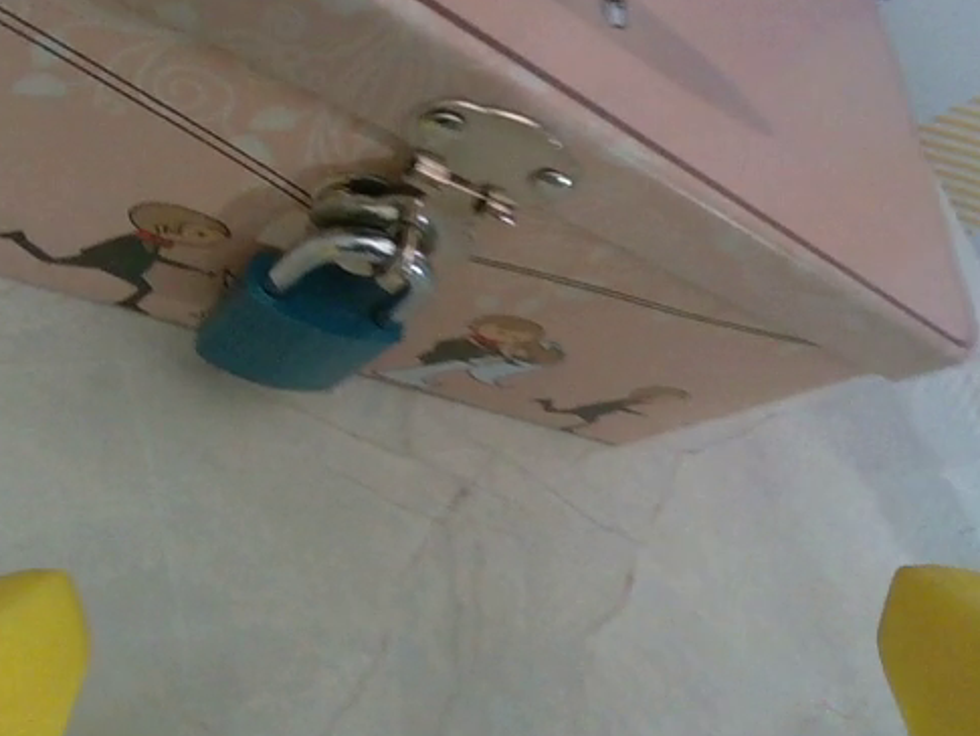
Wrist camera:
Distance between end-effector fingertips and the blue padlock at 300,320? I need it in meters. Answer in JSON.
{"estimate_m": 0.046}
